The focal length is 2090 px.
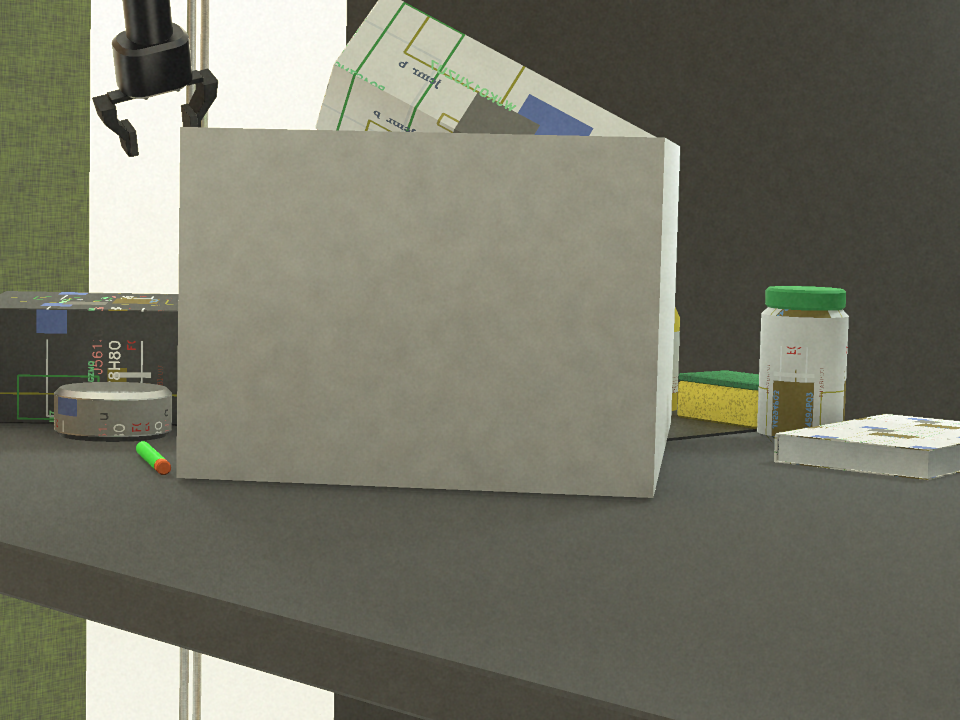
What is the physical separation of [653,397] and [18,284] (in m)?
1.759

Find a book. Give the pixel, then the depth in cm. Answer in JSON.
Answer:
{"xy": [876, 446], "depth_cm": 142.3}

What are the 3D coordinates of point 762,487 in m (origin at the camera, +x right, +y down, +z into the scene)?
(0.183, 0.082, 1.349)

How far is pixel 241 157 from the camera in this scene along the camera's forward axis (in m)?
1.292

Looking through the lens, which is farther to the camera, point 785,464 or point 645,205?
point 785,464

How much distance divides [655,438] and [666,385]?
21.9 cm

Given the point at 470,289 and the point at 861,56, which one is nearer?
the point at 470,289

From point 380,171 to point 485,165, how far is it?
0.065m

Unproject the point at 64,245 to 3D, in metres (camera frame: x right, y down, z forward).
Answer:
(-0.580, -0.160, 2.913)

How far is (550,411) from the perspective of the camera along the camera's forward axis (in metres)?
1.283

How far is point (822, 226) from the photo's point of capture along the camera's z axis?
203.4 centimetres

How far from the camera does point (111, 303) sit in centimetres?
163.3

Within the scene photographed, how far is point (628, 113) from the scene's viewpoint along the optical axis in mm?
2204

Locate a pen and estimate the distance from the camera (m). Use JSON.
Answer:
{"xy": [153, 458], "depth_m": 1.358}

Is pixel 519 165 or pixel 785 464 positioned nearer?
pixel 519 165

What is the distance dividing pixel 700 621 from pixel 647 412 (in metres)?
0.346

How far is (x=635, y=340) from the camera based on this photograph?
1.273m

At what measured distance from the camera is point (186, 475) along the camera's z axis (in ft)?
4.311

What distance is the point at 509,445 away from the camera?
1.288m
